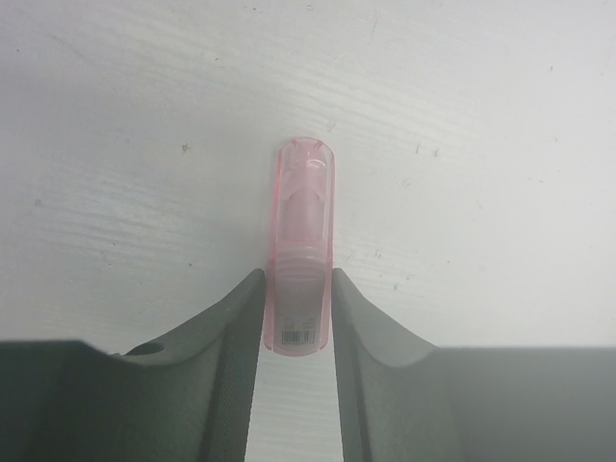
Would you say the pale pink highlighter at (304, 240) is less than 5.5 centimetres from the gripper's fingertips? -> Yes.
